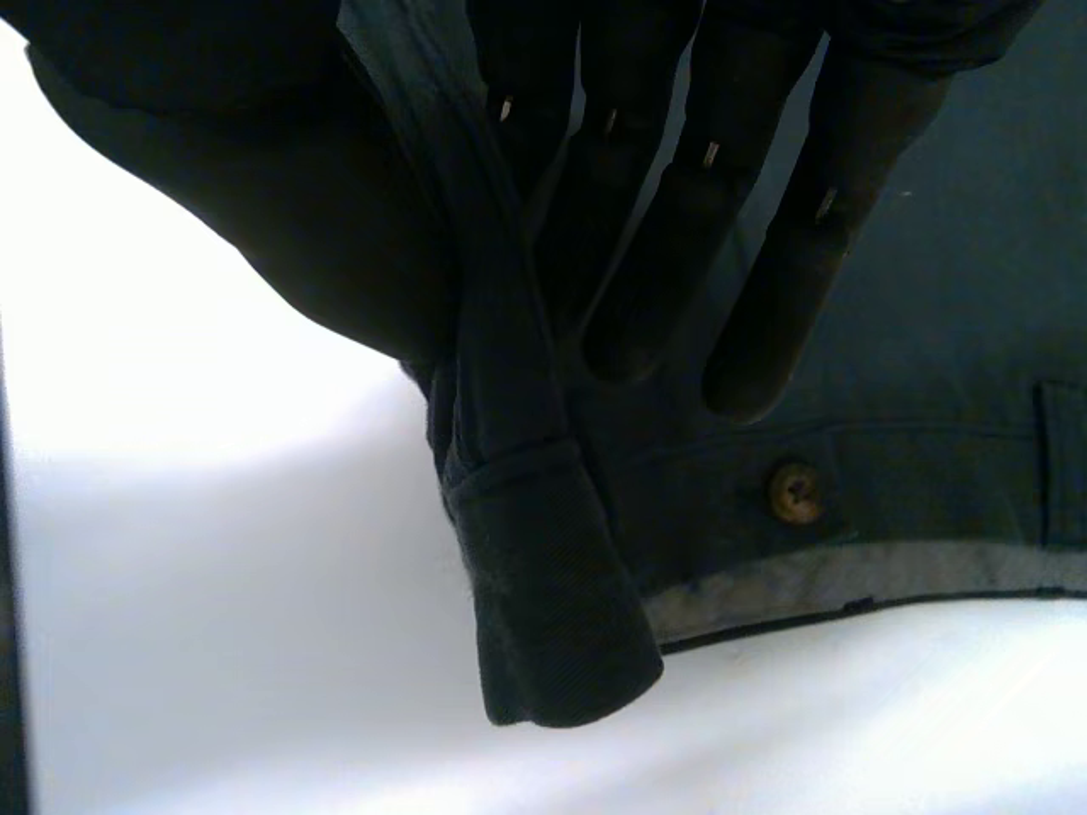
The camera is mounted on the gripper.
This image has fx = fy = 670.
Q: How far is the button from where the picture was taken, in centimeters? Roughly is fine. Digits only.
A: 21
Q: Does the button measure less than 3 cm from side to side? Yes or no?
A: Yes.
